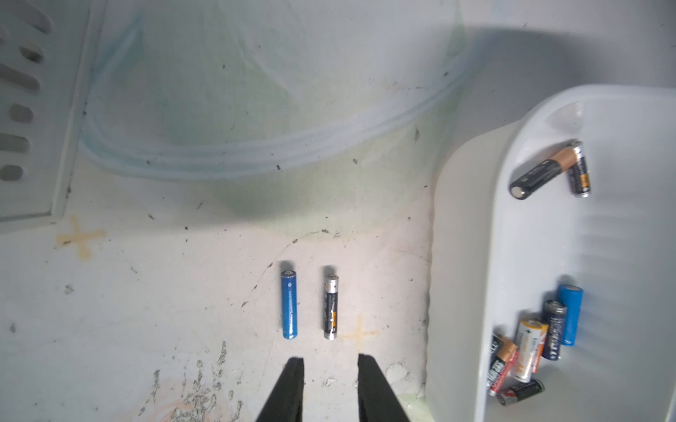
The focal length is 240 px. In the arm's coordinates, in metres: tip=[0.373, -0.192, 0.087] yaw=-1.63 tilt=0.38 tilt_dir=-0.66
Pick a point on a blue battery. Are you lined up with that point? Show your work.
Blue battery: at (289, 305)
Spot straight below the gripper: (309, 282)
Offset right in the picture ≈ -0.014 m
Offset up in the picture ≈ -0.012 m
Picture right, in the arm's axes = (cos(yaw), sin(yaw)) = (cos(-1.63), sin(-1.63)) = (-0.059, -0.998)
Picture up, in the arm's axes = (-sin(yaw), cos(yaw)) = (0.998, -0.059)
Move = offset right * picture right + offset up * picture up = -0.014 * (-0.059, -0.998) + (-0.012) * (0.998, -0.059) = (-0.011, 0.015) m
Target = tip + move = (0.373, -0.192) + (-0.011, 0.015) = (0.362, -0.177) m
Length of the move = sqrt((-0.011)^2 + 0.015^2) = 0.019 m
Lined up (within 0.02 m)? 0.019 < 0.02, so yes
